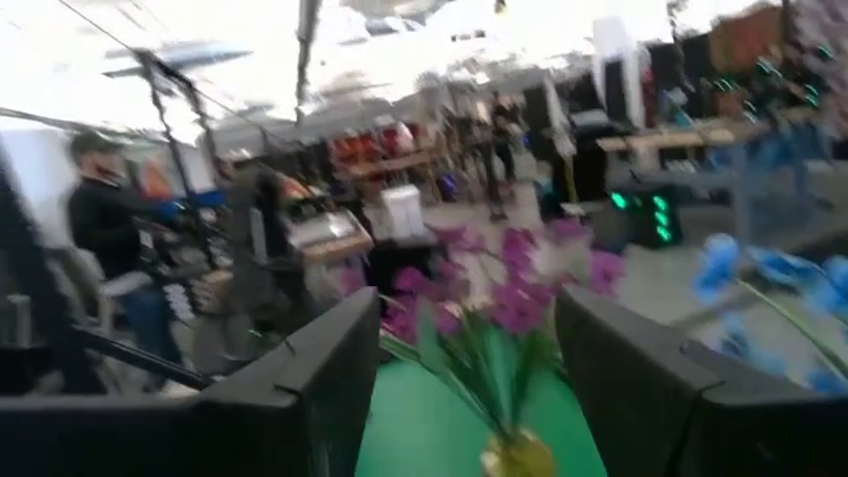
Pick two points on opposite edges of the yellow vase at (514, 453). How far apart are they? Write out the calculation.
Physical size ≈ 6.7 cm
Endpoints: (482, 453), (551, 453)
Size in pixels = 551 − 482 = 69 px
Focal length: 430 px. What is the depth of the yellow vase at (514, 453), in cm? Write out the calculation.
Depth = focal length × physical size / size in pixels = 430 × 6.7 / 69 = 41.8 cm
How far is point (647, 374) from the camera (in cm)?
6.9
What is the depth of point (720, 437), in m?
0.054
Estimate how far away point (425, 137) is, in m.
4.953
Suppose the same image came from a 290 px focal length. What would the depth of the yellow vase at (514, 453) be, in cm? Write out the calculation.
Depth = focal length × physical size / size in pixels = 290 × 6.7 / 69 = 28.2 cm
